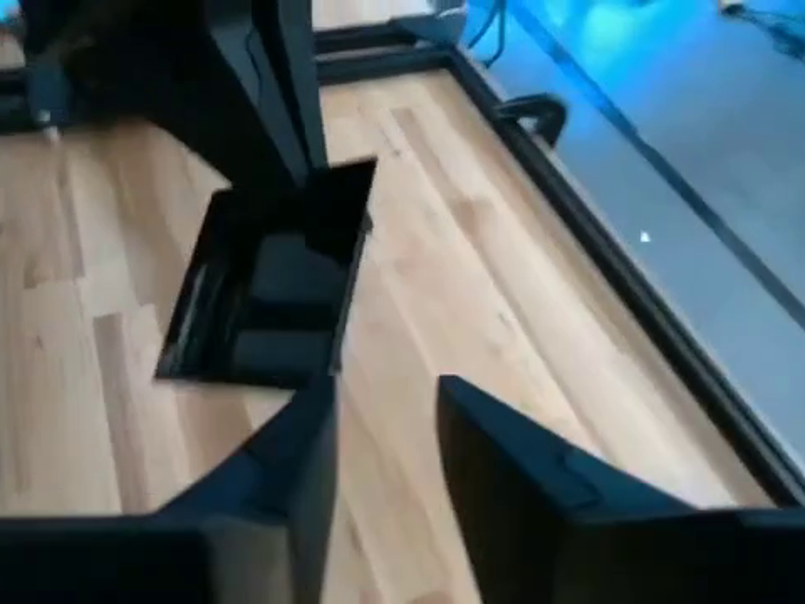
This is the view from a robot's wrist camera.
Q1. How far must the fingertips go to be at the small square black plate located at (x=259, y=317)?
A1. 5cm from the fingertips.

